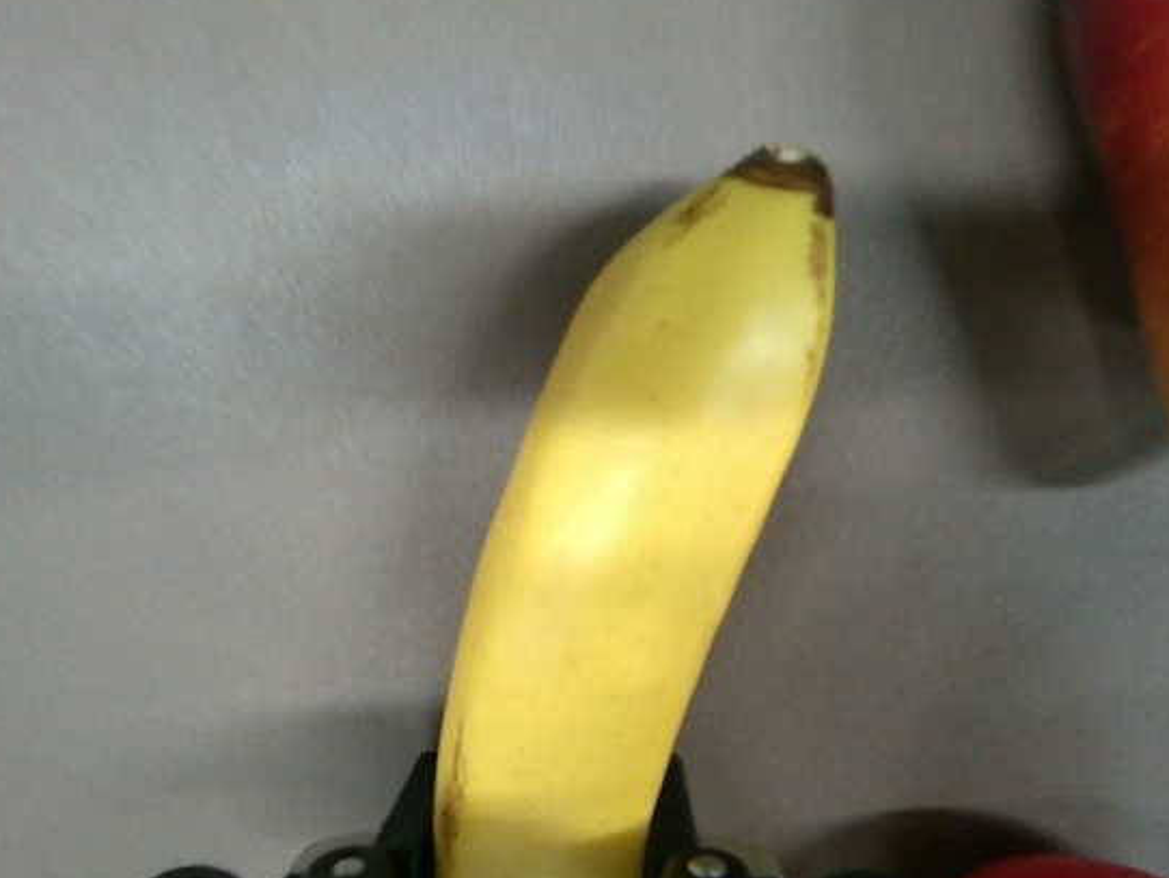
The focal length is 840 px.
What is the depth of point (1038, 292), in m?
0.141
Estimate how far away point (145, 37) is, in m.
0.127
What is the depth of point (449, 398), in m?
0.144
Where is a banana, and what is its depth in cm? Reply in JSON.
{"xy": [671, 408], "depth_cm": 10.4}
